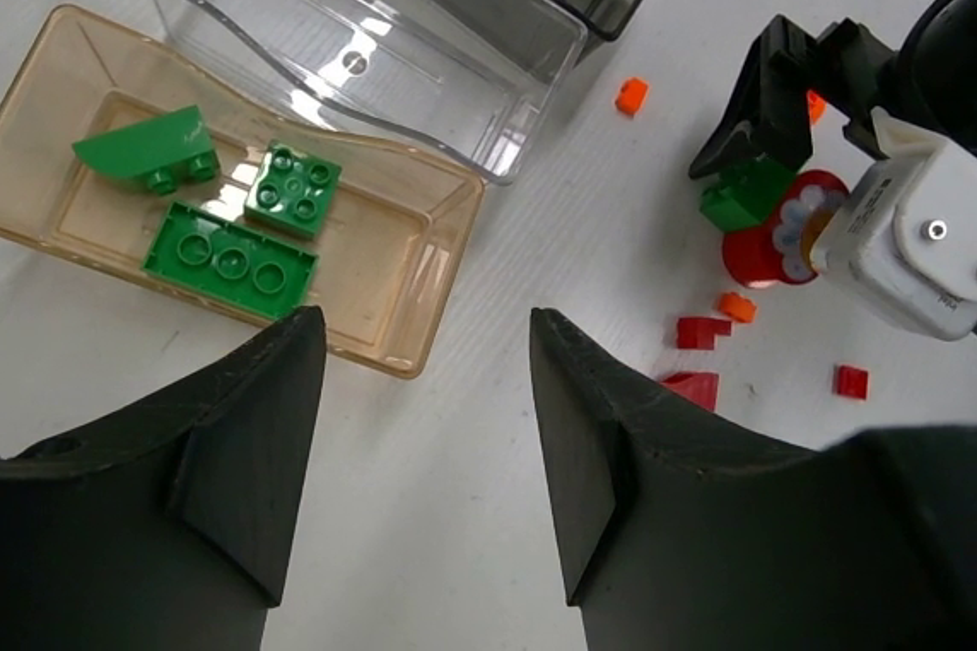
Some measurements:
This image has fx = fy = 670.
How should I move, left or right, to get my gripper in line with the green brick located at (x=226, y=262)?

From what I can see, left.

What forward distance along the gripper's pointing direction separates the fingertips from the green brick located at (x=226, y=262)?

About 8.8 cm along the axis.

